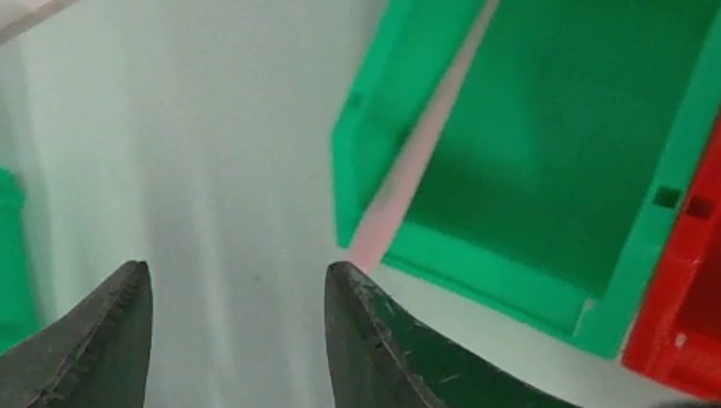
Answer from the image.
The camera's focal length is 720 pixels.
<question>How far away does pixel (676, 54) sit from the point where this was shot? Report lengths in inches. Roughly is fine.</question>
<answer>around 13 in</answer>
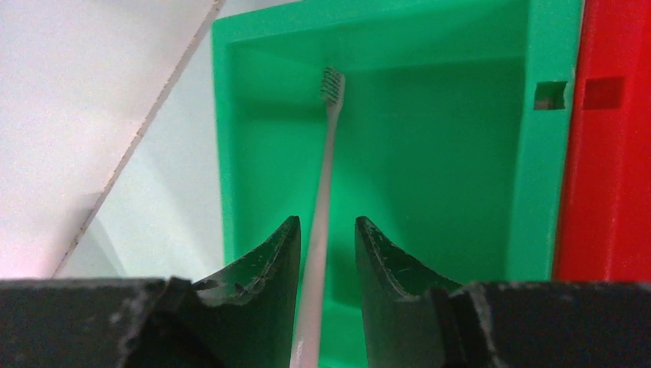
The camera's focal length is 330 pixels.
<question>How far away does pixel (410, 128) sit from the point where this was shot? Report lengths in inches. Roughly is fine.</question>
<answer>around 7 in</answer>
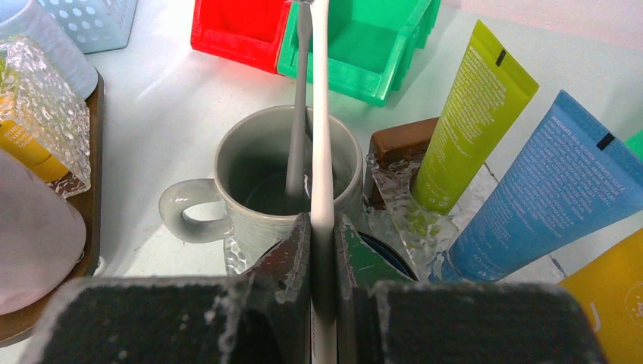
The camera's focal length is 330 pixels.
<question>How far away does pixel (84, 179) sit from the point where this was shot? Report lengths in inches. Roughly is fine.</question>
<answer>around 10 in</answer>
